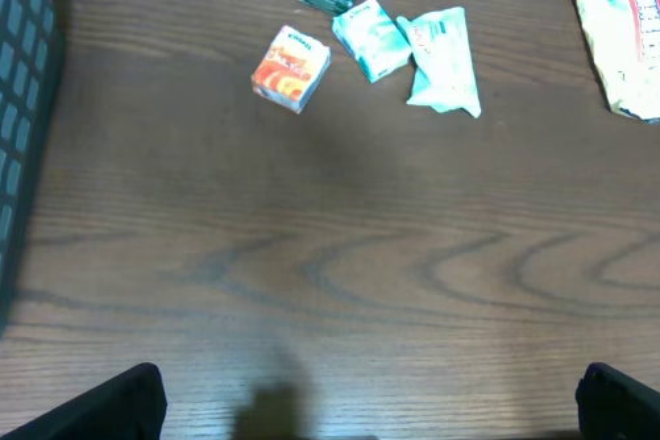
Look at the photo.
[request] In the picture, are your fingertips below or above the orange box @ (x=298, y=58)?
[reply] Below.
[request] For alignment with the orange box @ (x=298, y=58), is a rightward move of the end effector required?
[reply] No.
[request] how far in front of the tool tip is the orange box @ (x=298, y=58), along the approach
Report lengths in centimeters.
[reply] Around 38.5 centimeters.
